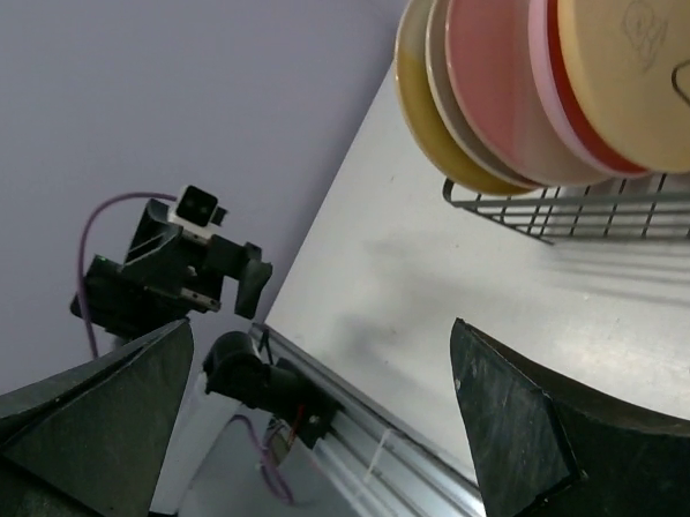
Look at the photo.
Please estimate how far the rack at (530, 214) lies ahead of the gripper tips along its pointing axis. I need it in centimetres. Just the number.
24.2
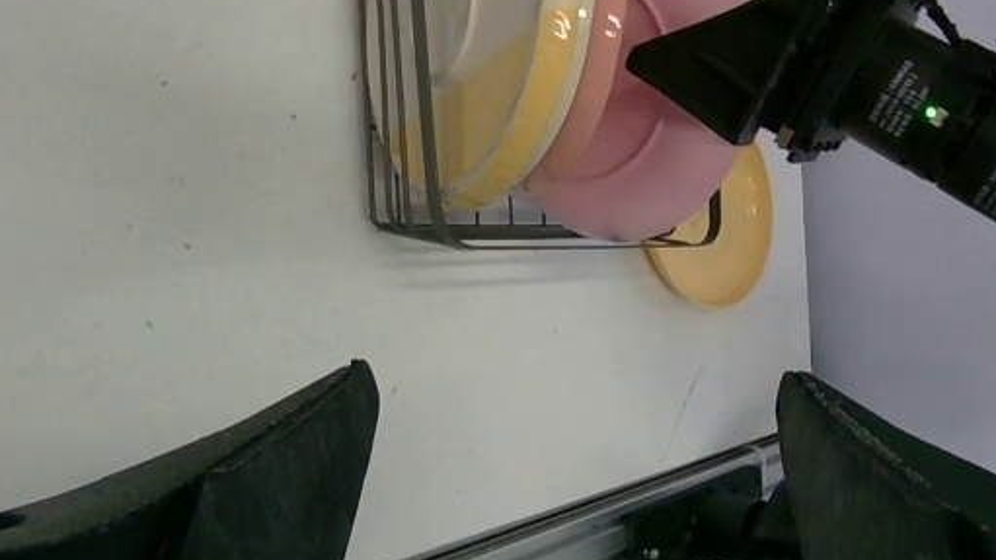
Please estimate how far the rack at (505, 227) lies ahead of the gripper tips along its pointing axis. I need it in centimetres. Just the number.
30.5
